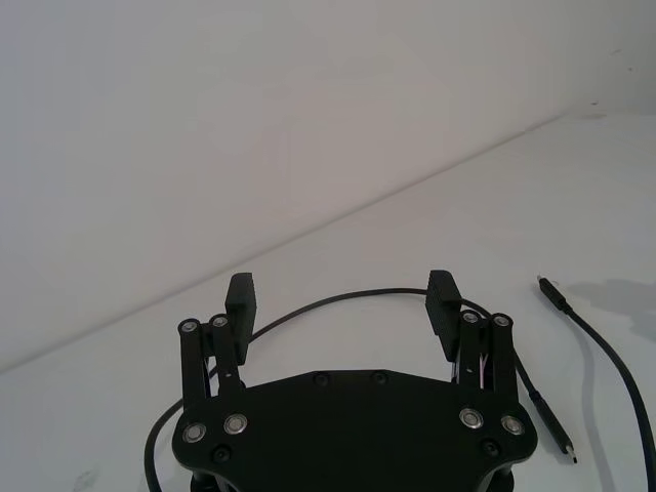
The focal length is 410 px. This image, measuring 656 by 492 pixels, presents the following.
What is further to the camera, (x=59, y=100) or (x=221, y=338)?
(x=59, y=100)

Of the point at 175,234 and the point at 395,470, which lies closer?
the point at 395,470

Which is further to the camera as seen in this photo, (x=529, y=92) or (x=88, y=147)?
(x=529, y=92)

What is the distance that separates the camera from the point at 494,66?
577mm

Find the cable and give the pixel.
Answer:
(606,349)

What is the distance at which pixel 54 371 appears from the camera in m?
0.377

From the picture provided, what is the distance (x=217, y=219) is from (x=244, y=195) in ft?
0.131

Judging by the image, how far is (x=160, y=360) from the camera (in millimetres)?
369

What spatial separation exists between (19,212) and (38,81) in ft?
0.362

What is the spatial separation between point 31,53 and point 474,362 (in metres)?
0.378

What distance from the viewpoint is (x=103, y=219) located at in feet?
1.252

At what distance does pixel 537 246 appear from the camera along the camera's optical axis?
0.401 m

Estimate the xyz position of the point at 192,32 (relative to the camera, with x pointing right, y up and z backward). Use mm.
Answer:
(-122, 195, -362)

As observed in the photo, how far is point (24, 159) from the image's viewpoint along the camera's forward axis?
1.080 ft

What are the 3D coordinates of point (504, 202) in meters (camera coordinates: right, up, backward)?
(0.216, 0.055, -0.488)

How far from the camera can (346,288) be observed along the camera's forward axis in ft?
1.285

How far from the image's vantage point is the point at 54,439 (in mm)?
308

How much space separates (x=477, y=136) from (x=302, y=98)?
1.016 feet
